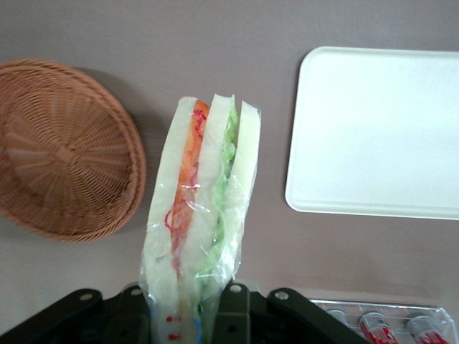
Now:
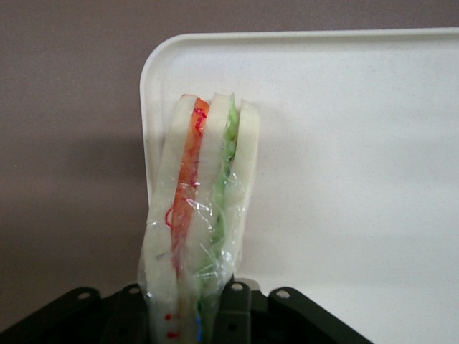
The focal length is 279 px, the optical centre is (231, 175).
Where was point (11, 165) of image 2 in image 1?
hidden
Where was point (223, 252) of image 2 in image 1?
moved
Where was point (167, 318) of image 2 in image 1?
on the gripper
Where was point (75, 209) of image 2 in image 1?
hidden
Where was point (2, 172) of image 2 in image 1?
hidden
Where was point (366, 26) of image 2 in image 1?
[404, 45]
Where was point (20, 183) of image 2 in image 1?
hidden
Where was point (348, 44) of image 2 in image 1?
[395, 53]
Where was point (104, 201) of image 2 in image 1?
[267, 122]
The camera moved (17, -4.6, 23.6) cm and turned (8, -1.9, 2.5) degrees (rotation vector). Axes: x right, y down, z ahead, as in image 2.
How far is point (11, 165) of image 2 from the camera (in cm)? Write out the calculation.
In image 1: hidden, so can't triangulate
Estimated depth ≈ 21.5 cm
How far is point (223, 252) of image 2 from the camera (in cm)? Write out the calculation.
In image 1: it moved, so can't triangulate
Estimated depth ≈ 13.1 cm
